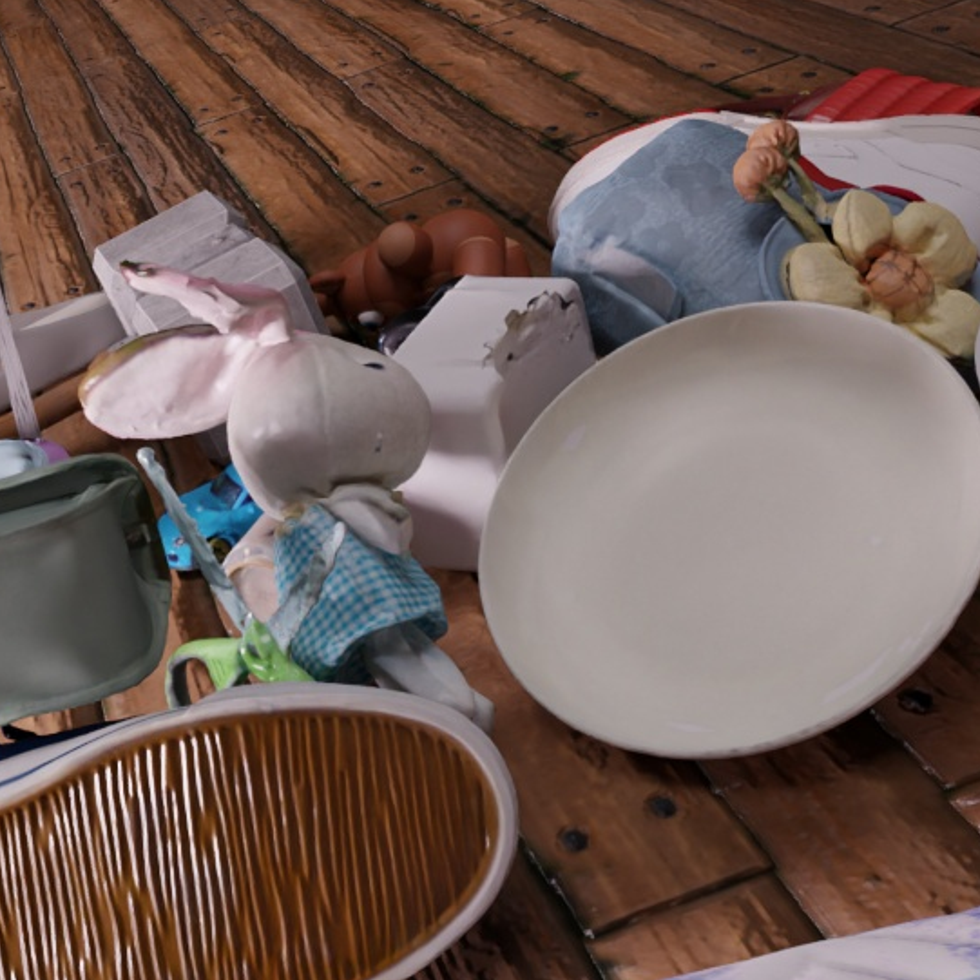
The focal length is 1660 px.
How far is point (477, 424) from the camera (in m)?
0.640
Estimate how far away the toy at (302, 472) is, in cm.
60.5
